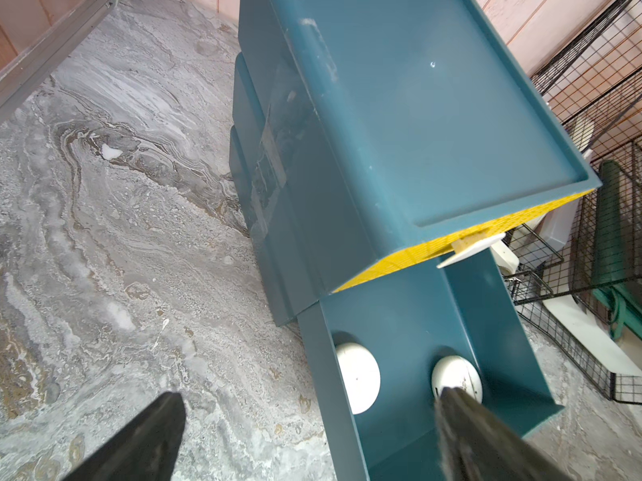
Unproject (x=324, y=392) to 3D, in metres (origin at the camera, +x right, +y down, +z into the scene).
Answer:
(0.002, 0.102, 0.192)

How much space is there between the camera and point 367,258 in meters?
0.123

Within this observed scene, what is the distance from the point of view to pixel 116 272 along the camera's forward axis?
0.261 m

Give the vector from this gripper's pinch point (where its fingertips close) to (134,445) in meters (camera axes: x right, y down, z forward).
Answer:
(-0.045, -0.002, -0.027)

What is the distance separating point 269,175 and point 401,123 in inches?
4.19

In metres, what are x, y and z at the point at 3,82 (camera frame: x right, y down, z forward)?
(-0.411, -0.193, 0.337)

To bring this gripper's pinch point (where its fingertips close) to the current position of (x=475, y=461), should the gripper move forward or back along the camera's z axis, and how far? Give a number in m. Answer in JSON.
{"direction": "back", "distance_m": 0.022}

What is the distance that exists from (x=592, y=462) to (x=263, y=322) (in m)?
0.484

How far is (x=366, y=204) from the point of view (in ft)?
0.395

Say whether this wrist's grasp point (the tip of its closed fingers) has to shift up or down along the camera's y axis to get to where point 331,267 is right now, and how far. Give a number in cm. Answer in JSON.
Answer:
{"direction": "up", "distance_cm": 3.8}

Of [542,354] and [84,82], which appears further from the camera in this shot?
[542,354]

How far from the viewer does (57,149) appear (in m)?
0.284

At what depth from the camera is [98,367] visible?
0.229 metres

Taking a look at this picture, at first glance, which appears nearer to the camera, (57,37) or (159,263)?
(159,263)

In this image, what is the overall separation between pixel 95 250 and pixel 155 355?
0.381ft

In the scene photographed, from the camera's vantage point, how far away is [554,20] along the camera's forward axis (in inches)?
16.63

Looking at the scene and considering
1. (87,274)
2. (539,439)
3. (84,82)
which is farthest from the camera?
(539,439)

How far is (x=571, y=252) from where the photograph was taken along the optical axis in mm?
394

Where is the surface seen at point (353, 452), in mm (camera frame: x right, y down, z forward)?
(20, 122, 164)

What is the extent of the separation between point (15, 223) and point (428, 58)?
1.237ft

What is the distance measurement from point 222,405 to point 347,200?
0.230m

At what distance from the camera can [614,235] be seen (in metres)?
0.386

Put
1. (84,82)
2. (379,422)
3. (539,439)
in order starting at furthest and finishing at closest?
(539,439) > (84,82) > (379,422)

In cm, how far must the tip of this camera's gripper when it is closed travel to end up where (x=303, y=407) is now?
21.1

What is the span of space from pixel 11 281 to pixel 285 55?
299 mm

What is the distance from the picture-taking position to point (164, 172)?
12.46 inches

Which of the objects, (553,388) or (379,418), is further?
(553,388)
